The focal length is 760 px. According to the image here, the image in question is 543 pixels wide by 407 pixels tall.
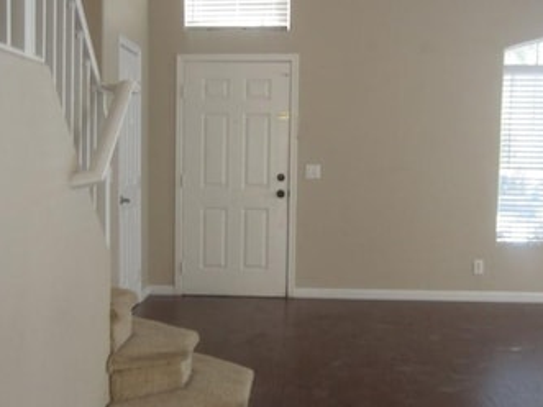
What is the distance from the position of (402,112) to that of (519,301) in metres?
1.97

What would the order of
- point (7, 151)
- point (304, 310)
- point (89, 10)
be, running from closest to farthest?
point (7, 151) → point (89, 10) → point (304, 310)

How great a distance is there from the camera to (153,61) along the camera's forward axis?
6720 millimetres

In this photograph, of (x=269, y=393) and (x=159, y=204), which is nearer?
(x=269, y=393)

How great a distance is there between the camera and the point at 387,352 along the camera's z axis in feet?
16.4

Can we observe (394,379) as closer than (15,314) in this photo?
No

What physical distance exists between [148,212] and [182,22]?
5.55 feet

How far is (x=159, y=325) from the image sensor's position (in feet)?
12.5

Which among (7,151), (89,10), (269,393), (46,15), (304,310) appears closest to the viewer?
(7,151)

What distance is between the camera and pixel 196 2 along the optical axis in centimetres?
678

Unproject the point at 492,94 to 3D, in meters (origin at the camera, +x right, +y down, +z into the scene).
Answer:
(1.91, -0.94, 6.77)

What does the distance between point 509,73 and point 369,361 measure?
130 inches

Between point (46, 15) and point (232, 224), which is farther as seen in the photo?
point (232, 224)

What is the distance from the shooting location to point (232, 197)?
6.78m

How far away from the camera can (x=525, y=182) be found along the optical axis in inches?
271

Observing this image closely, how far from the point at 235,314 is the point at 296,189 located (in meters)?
1.34

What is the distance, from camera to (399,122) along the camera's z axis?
6.77 metres

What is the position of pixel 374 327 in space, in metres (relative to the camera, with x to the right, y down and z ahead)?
(0.78, 0.93, 5.71)

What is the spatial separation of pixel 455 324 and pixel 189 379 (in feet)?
9.81

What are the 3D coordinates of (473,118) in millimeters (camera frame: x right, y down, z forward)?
(1749, -726, 6768)

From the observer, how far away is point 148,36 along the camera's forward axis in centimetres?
669

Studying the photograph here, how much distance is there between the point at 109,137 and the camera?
2894mm

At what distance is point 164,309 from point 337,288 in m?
1.62
